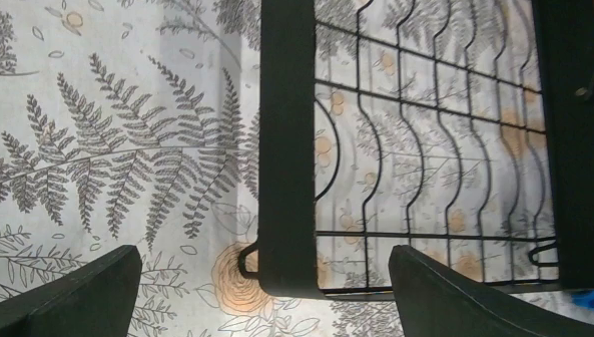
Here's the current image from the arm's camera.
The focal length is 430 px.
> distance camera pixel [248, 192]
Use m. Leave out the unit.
0.25
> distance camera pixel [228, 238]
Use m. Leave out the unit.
0.23
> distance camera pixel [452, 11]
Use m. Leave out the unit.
0.38
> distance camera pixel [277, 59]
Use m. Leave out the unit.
0.21
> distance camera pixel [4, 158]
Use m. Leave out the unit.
0.18
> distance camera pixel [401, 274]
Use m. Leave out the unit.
0.14
